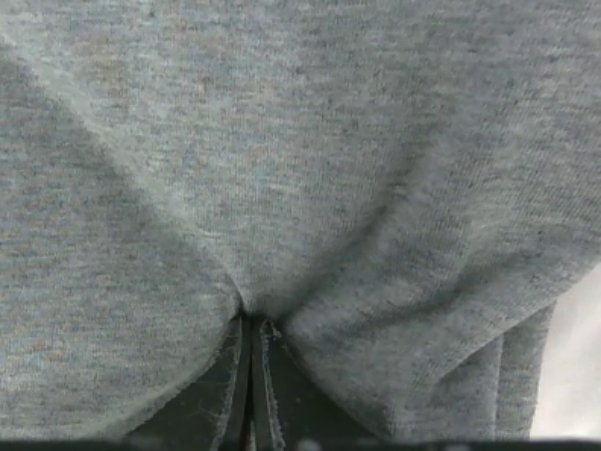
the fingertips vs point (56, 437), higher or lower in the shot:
higher
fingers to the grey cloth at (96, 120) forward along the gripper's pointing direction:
0.9 in
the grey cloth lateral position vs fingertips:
left by 1.3 in
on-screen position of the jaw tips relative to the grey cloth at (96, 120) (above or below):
below
